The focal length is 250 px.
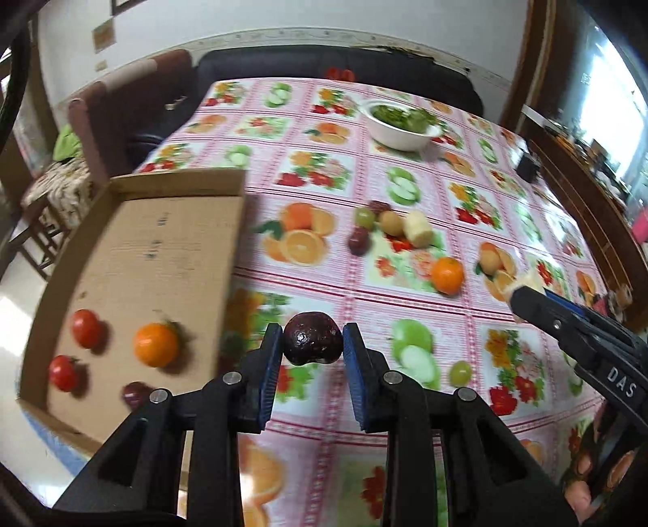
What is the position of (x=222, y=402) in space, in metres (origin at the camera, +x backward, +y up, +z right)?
(-0.066, -0.043, -0.028)

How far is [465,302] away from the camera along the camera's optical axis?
218 mm

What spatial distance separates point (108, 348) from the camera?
0.157 meters

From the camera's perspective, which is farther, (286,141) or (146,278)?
(286,141)

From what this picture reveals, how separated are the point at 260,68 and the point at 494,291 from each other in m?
1.581

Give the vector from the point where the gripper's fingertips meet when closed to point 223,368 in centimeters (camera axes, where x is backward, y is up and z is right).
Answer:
(-4.1, -4.4, -6.7)

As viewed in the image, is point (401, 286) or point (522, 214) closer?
point (401, 286)

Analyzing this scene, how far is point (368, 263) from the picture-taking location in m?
0.241

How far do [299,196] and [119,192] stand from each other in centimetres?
25.4

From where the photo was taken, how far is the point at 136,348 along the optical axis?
0.139 metres

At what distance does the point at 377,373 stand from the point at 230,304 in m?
0.154

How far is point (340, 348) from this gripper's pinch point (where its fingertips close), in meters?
0.019

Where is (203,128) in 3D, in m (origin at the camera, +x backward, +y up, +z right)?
(-0.399, 0.266, -0.211)

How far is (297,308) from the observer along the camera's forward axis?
20.8 cm

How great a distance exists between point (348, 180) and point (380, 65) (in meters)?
1.323

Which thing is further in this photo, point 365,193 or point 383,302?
point 365,193

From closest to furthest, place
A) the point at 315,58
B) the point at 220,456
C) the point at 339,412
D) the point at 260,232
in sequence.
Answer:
the point at 220,456 < the point at 339,412 < the point at 260,232 < the point at 315,58

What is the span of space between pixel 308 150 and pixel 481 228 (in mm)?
283

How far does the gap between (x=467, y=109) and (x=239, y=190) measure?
63.60 inches

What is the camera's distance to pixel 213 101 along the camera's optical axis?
44.2 centimetres

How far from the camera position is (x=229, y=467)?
4.3cm

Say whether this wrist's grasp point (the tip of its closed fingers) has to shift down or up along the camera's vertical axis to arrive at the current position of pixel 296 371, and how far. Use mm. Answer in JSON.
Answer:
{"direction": "down", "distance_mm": 44}

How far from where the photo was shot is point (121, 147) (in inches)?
37.20

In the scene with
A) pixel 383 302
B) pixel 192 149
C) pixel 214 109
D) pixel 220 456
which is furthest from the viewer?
pixel 214 109

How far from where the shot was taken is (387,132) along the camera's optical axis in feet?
1.121

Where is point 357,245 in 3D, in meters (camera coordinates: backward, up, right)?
(-0.239, 0.020, 0.044)

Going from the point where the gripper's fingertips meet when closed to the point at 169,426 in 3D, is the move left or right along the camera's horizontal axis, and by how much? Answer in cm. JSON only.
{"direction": "left", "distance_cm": 4.4}
